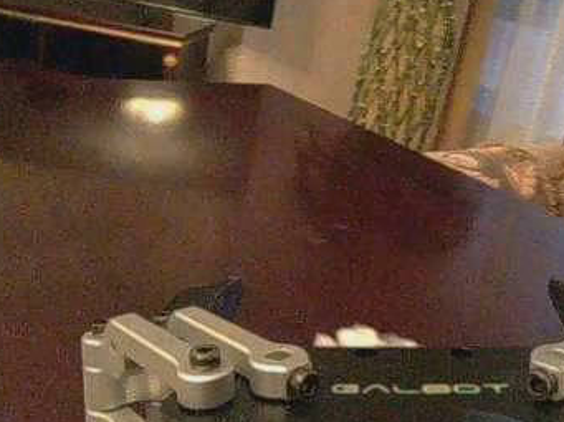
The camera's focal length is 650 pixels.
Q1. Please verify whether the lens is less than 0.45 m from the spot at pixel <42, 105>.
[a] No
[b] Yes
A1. a

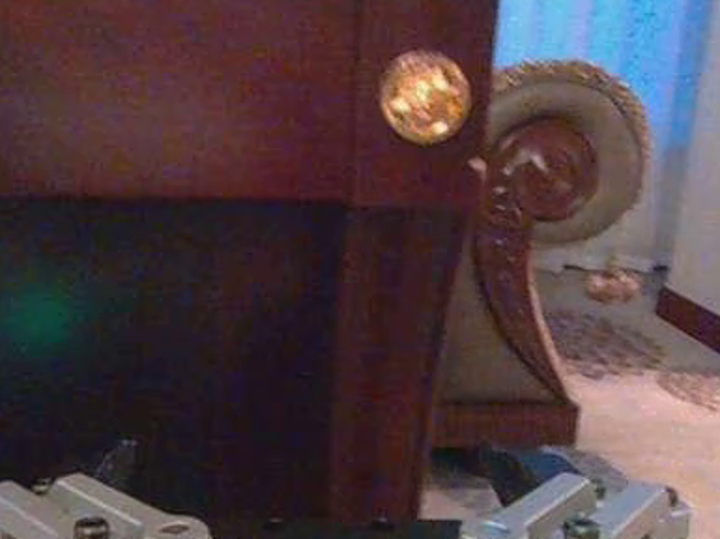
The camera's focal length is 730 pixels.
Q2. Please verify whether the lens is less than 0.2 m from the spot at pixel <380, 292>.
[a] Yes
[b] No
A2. b

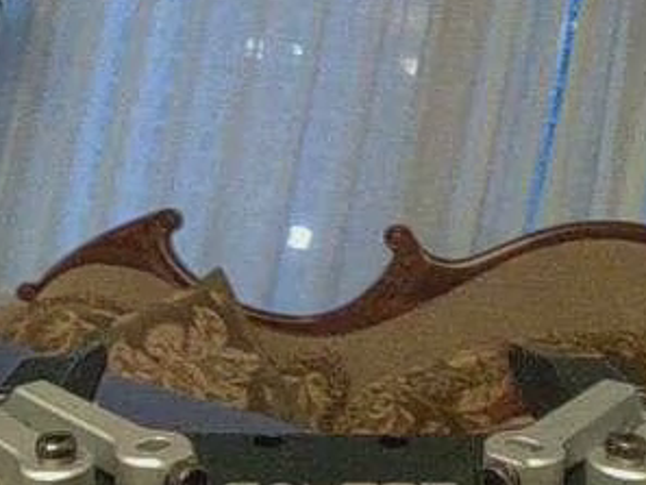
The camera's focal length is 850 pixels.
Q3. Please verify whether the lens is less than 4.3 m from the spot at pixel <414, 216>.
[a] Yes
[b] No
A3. a

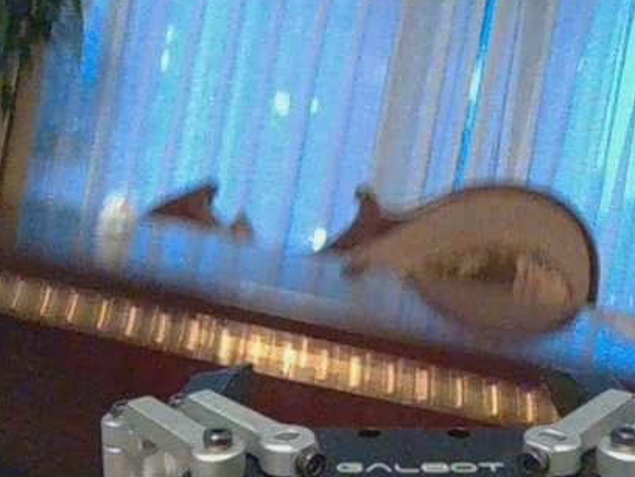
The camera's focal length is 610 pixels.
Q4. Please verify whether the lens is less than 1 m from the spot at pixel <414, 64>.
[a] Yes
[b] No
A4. b

